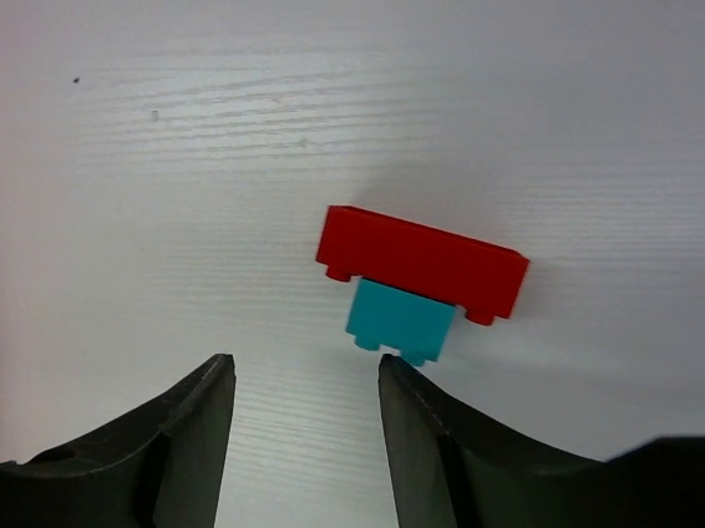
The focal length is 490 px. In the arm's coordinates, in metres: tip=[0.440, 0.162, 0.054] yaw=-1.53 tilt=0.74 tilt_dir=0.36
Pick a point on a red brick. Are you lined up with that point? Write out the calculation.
Red brick: at (421, 259)
Spot straight below the gripper: (340, 331)
Gap right in the picture: about 0.032 m
Gap up in the picture: about 0.031 m
Picture right, in the arm's axes = (cos(yaw), sin(yaw)) = (cos(-1.53), sin(-1.53)) = (0.041, -0.999)
Picture up, in the arm's axes = (-sin(yaw), cos(yaw)) = (0.999, 0.041)
Move = gap right * picture right + gap up * picture up = 0.032 * (0.041, -0.999) + 0.031 * (0.999, 0.041) = (0.032, -0.031) m
Goal = tip + move = (0.440, 0.162) + (0.032, -0.031) = (0.472, 0.131) m
Length of the move = sqrt(0.032^2 + (-0.031)^2) = 0.045 m
Lined up (within 0.02 m)? 0.045 >= 0.02, so no
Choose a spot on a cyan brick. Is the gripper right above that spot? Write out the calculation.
Cyan brick: at (401, 318)
Spot straight below the gripper: (340, 331)
Gap right in the picture: about 0.027 m
Gap up in the picture: about 0.012 m
Picture right, in the arm's axes = (cos(yaw), sin(yaw)) = (cos(-1.53), sin(-1.53)) = (0.041, -0.999)
Picture up, in the arm's axes = (-sin(yaw), cos(yaw)) = (0.999, 0.041)
Move = gap right * picture right + gap up * picture up = 0.027 * (0.041, -0.999) + 0.012 * (0.999, 0.041) = (0.013, -0.026) m
Goal = tip + move = (0.440, 0.162) + (0.013, -0.026) = (0.453, 0.136) m
Length of the move = sqrt(0.013^2 + (-0.026)^2) = 0.029 m
Lined up (within 0.02 m)? 0.029 >= 0.02, so no
